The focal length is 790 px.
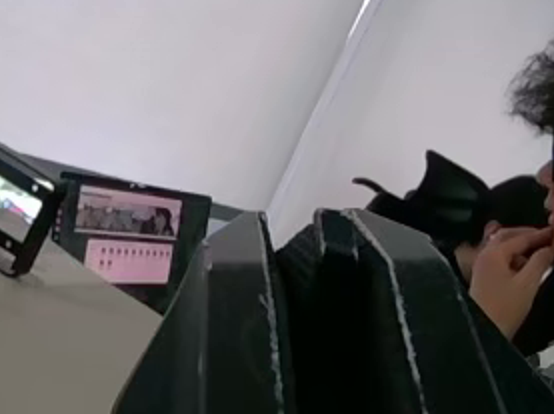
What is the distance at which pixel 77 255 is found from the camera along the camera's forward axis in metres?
1.00

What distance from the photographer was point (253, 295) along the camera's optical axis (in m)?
0.07

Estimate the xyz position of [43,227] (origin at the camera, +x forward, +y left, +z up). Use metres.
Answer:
(0.692, 0.208, -0.018)

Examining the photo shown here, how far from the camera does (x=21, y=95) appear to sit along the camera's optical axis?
1032mm

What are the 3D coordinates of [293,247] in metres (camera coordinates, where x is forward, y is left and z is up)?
(0.086, -0.002, -0.004)

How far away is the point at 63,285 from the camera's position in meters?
0.75

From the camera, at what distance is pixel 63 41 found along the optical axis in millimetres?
1067

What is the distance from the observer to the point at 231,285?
0.07 meters

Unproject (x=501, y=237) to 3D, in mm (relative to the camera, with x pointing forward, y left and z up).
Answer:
(847, -237, -31)

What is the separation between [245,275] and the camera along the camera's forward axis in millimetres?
75

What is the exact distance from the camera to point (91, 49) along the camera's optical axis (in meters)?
1.12

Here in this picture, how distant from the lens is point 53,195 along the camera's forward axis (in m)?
0.69
